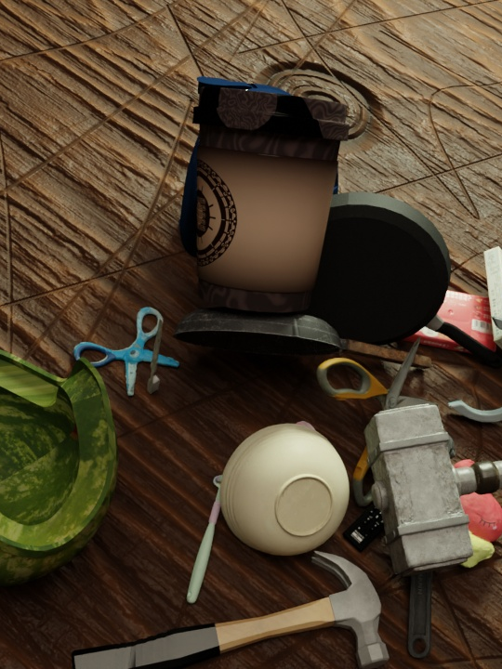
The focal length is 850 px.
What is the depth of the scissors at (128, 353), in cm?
109.5
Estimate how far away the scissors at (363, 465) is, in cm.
103.0
